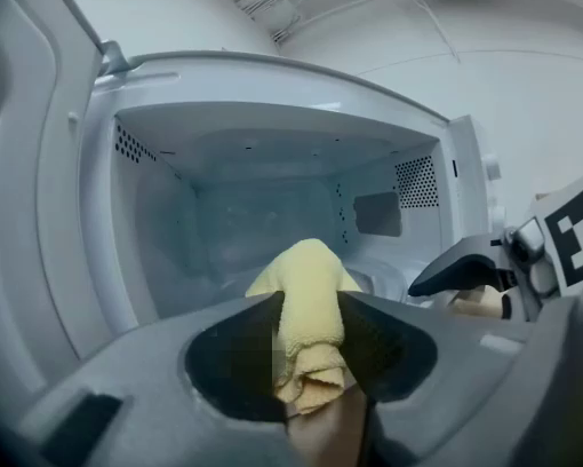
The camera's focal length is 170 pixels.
Operator: What's the distance to point (372, 163) from the camera position (centimetres)? No need to be exact. Leave out the unit.
Robot: 25
Operator: What's the distance to point (182, 111) from the camera position (centimetres)? No need to be exact. Leave out the unit.
Robot: 7
Operator: What's the distance to point (383, 297) from the camera position (centimetres)? No need to be exact. Leave out the unit.
Robot: 18
Operator: What's the distance to point (202, 134) from the camera position (centimetres)? No need to be exact. Leave out the unit.
Robot: 10
Operator: What's the distance to point (396, 136) from the camera position (centimetres)? No need to be exact. Leave out the unit.
Robot: 14
Operator: What's the distance to point (463, 143) from the camera position (centimetres)? No need to be exact. Leave out the unit.
Robot: 14
Operator: I want to know how far point (214, 94) is from the camera. I need it in centimetres. No need to be exact. Leave out the unit.
Robot: 7
Operator: Estimate, in the real 3D scene, the distance from point (372, 163) to point (214, 94). I need it in centimetres. No need to be exact. Leave out the unit.
Robot: 26
